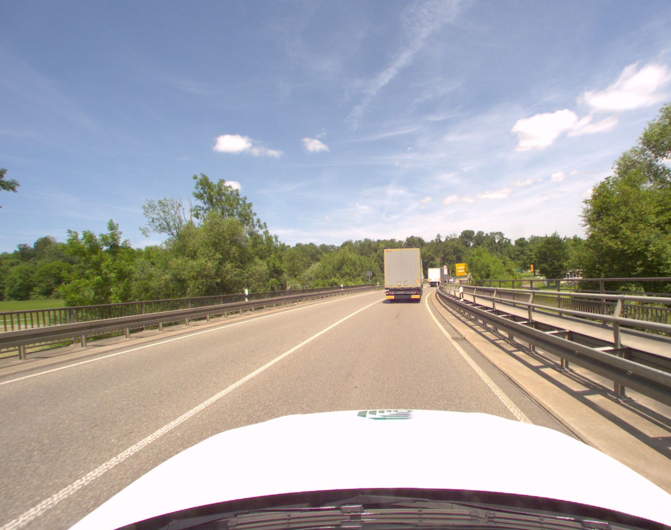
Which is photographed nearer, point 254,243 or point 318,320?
point 318,320

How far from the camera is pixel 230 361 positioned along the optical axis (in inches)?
277

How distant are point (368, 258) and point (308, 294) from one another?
37903mm

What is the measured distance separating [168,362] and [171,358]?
0.39 meters

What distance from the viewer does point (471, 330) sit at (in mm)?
9440

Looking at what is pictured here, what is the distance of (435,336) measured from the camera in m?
9.13

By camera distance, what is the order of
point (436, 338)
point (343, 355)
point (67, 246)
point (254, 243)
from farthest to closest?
point (254, 243) > point (67, 246) > point (436, 338) > point (343, 355)

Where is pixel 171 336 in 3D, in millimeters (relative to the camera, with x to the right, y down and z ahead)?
(-4802, 2124, 10845)

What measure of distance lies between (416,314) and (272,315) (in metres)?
6.91

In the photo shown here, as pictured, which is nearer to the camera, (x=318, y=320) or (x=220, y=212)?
(x=318, y=320)

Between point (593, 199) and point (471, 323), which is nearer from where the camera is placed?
point (471, 323)

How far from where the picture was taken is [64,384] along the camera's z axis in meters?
5.91

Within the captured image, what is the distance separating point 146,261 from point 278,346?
1055 inches

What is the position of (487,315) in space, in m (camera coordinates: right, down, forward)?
(3.80, 1.24, 8.05)

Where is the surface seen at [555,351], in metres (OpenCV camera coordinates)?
(3.13, 1.21, 4.42)

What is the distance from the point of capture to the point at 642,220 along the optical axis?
13.1 metres

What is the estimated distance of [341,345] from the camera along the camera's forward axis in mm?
8361

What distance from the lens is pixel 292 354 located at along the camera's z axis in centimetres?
752

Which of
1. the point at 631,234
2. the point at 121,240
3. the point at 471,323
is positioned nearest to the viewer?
the point at 471,323

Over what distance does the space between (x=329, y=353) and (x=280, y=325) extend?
5.60 m

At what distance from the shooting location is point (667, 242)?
11.6 m

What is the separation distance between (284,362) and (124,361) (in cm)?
347

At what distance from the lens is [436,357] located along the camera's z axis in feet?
21.6
